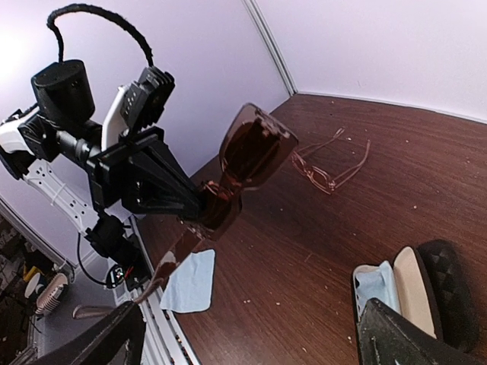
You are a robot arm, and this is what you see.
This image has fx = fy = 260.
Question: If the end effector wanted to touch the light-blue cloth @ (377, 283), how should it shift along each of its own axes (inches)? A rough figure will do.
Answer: Right by 7 inches; down by 6 inches; forward by 6 inches

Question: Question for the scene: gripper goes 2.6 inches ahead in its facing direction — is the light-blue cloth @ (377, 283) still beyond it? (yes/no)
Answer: Yes

